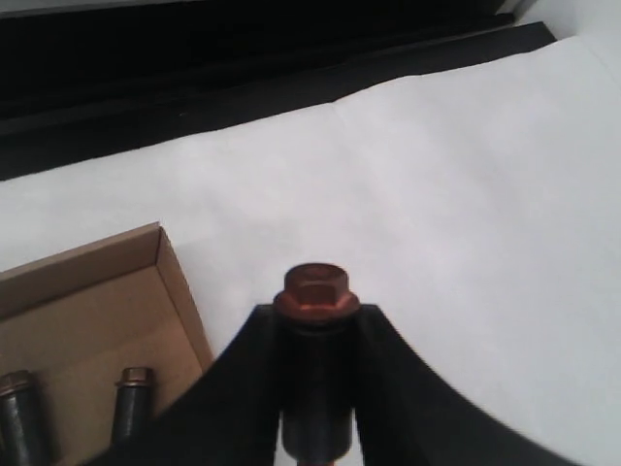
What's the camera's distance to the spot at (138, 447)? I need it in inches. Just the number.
2.5
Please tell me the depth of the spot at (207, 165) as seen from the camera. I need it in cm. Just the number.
32.0
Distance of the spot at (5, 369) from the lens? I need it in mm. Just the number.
234
